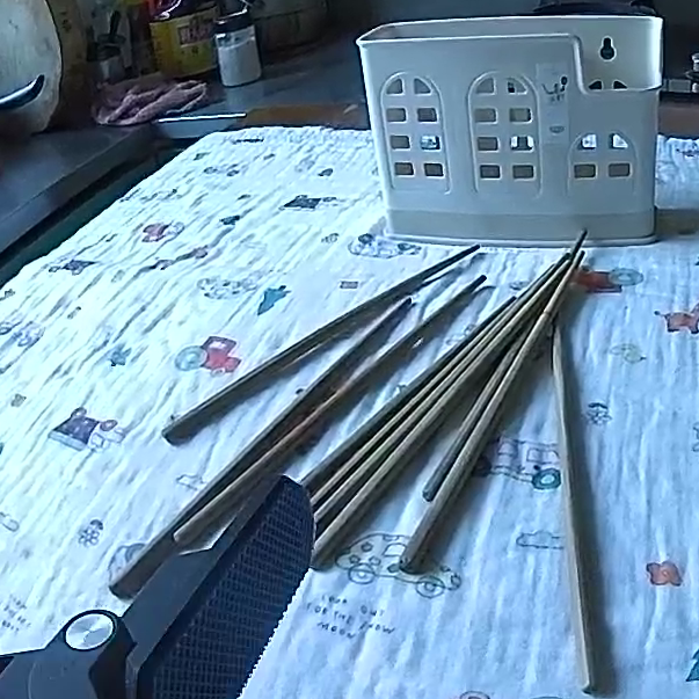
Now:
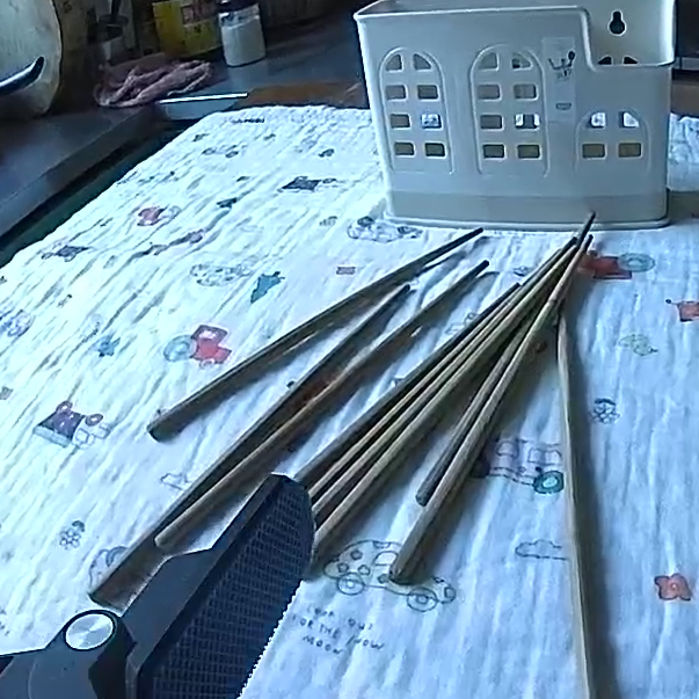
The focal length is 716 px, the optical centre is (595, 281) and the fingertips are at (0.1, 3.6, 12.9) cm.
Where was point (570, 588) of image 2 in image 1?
[569, 575]
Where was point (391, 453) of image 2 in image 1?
[397, 454]
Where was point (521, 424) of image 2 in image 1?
[519, 427]
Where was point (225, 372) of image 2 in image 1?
[235, 380]
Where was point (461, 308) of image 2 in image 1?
[461, 320]
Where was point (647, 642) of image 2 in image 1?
[640, 624]
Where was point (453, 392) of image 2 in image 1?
[455, 397]
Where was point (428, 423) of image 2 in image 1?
[432, 426]
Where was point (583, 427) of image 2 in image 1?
[578, 429]
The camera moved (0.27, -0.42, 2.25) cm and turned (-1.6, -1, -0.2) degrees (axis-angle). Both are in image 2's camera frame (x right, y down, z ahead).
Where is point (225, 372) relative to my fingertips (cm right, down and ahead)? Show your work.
Match in image 1: (235, 380)
Lens distortion: too large to triangulate
Estimated depth ≈ 32.3 cm
Right of the camera ≈ -18.6 cm
Down from the camera ≈ 4.6 cm
From the fingertips = (right, down, depth) - fingertips = (-18.6, 4.6, 32.3) - (0.1, 3.6, 12.9) = (-18.7, 1.0, 19.4) cm
Between the fingers? no
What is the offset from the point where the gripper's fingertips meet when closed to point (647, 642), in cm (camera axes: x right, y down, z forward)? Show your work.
Match in image 1: (640, 624)
Lens distortion: too large to triangulate
Estimated depth ≈ 21.5 cm
Right of the camera ≈ 1.7 cm
Down from the camera ≈ 12.0 cm
From the fingertips = (right, down, depth) - fingertips = (1.7, 12.0, 21.5) - (0.1, 3.6, 12.9) = (1.6, 8.4, 8.6) cm
Between the fingers? no
